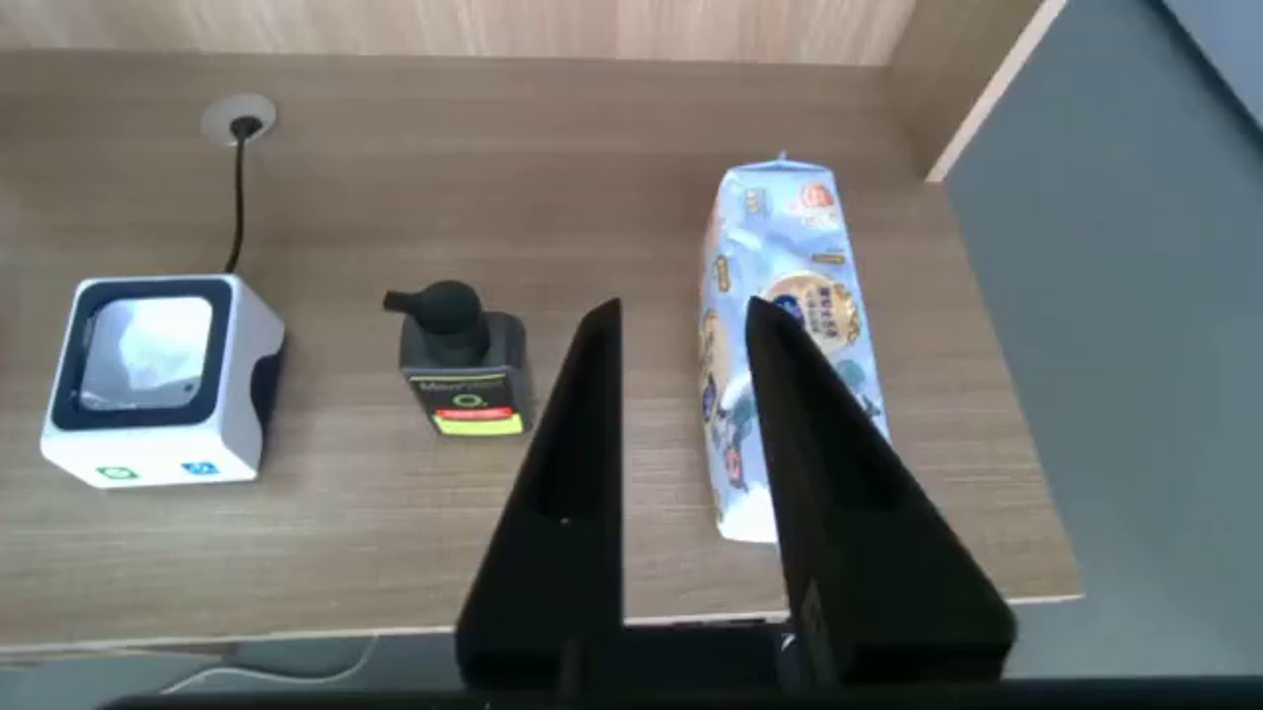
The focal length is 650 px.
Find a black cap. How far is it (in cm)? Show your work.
Location: (445, 306)
Edge pixels: (426, 335), (472, 289)
Apparent size = sqrt((472 - 426)**2 + (335 - 289)**2) = 65 px
Real size ~ 3.3 cm
Depth = focal length * real size / apparent size = 650 * 3.3 / 65 = 33.0 cm
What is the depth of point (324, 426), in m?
0.420
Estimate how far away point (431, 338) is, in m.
0.328
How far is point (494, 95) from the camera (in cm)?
57.0
